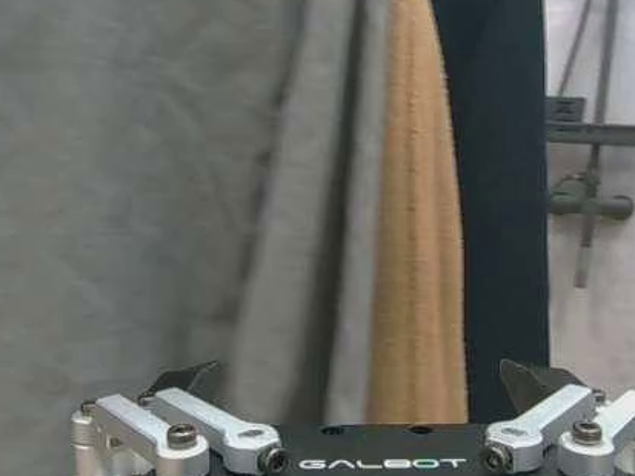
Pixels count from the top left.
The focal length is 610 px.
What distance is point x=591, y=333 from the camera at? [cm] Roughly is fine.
149 centimeters
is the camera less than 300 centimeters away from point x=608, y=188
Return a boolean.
True
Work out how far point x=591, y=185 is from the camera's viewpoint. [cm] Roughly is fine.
140 centimeters
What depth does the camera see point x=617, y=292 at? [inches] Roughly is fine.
57 inches
